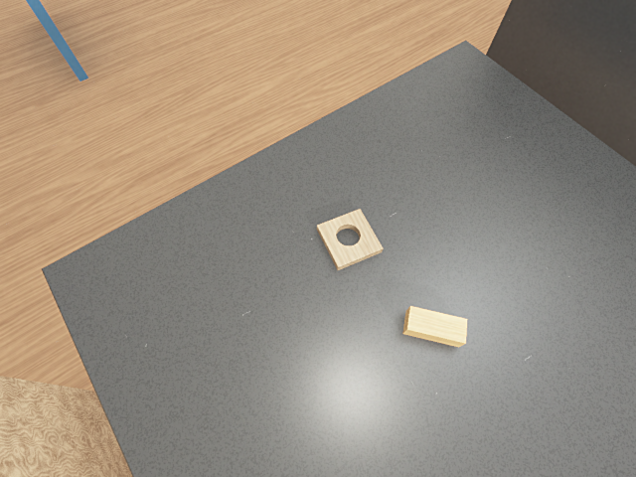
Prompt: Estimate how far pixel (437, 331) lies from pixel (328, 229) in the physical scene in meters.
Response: about 0.172 m

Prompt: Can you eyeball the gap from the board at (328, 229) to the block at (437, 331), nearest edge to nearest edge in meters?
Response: about 0.077 m

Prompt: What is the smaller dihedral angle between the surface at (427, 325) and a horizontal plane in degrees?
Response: about 0°

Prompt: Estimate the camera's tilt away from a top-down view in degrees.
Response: about 27°

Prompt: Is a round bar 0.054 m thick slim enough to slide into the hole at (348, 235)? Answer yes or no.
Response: no

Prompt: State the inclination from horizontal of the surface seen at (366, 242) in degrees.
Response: about 1°

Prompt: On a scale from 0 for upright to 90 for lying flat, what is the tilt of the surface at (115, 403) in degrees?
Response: about 90°

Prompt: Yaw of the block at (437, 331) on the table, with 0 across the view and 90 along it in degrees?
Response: about 13°

